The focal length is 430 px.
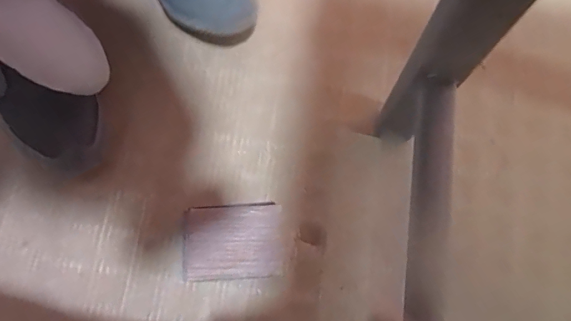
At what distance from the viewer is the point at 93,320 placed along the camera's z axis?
0.452 meters

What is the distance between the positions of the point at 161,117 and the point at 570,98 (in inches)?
18.73

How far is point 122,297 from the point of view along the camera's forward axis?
1.480 ft

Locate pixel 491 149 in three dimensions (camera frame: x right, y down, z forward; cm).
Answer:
(23.2, -1.2, 47.9)

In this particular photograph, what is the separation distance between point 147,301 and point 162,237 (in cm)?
6.6

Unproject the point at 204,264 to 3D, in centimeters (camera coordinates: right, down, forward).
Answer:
(-7.9, 10.2, 42.5)

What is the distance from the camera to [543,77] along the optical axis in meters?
0.502

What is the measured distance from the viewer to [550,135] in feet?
1.578

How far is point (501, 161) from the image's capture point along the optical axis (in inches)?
18.76

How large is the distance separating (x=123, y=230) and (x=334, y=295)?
235 millimetres

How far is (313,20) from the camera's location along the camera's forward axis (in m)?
0.535

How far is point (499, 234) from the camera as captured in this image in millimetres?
465

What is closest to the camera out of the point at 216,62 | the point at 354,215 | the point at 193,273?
the point at 193,273

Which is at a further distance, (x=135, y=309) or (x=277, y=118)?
(x=277, y=118)

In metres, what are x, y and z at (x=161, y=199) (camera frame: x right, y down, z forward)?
(-0.134, 0.042, 0.473)

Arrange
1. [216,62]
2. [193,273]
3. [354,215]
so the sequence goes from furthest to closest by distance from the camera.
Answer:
1. [216,62]
2. [354,215]
3. [193,273]

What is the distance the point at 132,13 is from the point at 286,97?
0.221 metres

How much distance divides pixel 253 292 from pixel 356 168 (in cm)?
17.4

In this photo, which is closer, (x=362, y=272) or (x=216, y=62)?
(x=362, y=272)

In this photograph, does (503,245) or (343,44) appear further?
(343,44)

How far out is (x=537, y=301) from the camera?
0.447 metres

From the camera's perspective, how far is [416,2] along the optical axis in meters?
0.523

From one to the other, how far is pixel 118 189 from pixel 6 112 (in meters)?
0.139
